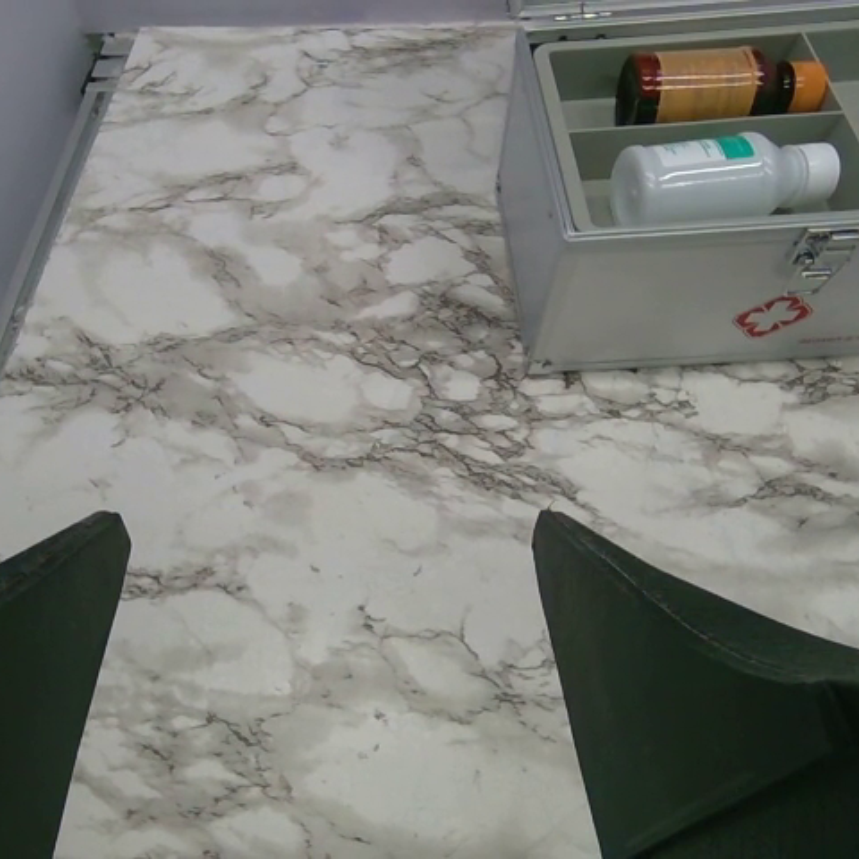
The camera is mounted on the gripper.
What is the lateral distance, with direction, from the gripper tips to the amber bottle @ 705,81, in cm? 18.4 centimetres right.
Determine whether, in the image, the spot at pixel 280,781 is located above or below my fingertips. Below.
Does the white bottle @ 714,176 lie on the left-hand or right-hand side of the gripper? Right.
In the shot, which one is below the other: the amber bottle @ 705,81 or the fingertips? The fingertips.
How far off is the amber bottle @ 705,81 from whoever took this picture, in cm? 35.8 centimetres.
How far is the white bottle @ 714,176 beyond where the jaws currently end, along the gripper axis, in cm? 22.2 centimetres.
